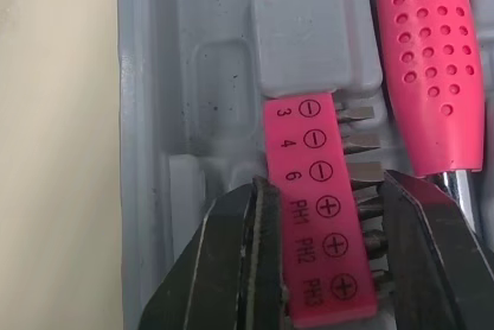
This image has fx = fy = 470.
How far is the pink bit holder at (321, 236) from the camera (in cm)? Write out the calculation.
True size: about 4.7 cm
Opposite edges: (300, 95), (335, 321)
Size in pixels = sqrt((335 - 300)^2 + (321 - 95)^2) = 229 px
Distance = focal length * true size / size in pixels = 470 * 4.7 / 229 = 9.6 cm
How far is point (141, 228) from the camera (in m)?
0.100
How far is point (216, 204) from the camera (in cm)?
8.5
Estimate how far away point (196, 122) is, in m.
0.114
